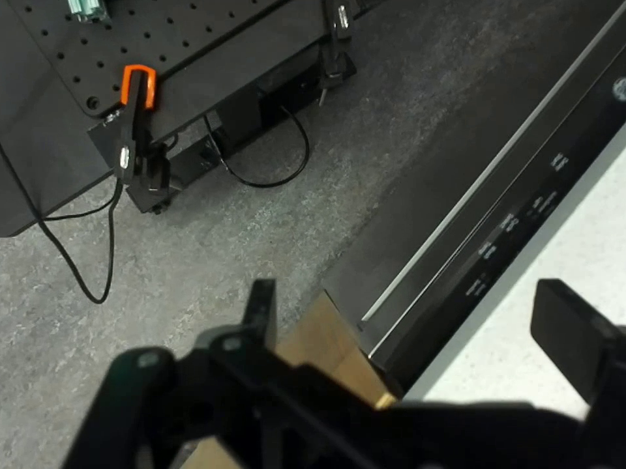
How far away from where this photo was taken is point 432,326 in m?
0.400

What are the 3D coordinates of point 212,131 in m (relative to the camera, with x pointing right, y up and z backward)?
(-0.236, 0.244, -1.129)

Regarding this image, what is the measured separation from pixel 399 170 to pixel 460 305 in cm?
88.1

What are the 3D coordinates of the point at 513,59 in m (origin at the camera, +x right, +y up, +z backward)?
(0.532, 0.465, -1.274)

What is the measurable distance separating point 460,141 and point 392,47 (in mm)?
304

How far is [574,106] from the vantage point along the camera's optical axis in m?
0.432

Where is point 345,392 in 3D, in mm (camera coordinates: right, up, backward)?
(6, -30, -91)

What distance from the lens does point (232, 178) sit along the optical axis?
1206mm

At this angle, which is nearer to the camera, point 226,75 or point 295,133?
point 226,75

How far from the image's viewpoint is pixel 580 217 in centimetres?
35.3

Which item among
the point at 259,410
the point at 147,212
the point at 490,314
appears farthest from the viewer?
the point at 147,212

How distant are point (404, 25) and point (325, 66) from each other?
2.826 feet

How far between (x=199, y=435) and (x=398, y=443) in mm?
60

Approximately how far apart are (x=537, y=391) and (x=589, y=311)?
24.7cm

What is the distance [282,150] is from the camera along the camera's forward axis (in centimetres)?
121.3

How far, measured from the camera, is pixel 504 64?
4.176 ft

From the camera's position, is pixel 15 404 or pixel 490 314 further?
pixel 15 404

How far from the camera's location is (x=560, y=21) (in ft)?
4.210

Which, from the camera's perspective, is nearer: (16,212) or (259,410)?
(259,410)

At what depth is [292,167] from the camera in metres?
1.217

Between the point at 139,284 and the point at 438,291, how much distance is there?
0.952 meters

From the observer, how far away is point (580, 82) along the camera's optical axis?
0.468 m

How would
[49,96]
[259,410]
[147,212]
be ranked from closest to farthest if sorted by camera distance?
[259,410] < [49,96] < [147,212]
